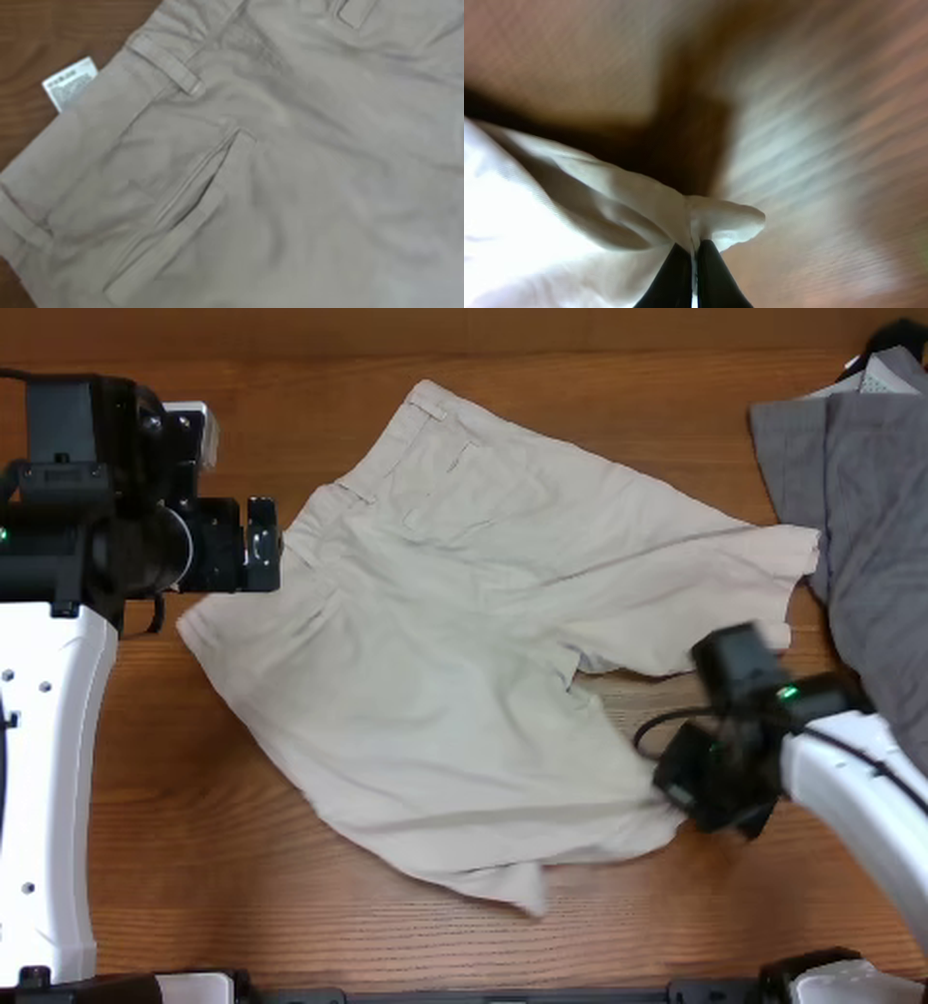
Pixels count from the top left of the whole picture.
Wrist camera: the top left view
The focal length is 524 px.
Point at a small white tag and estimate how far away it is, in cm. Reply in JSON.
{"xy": [73, 82], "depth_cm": 35.5}
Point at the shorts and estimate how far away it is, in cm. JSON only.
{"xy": [367, 159], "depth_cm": 37.5}
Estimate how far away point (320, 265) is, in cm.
36.3
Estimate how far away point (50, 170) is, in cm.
34.8
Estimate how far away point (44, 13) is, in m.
0.358
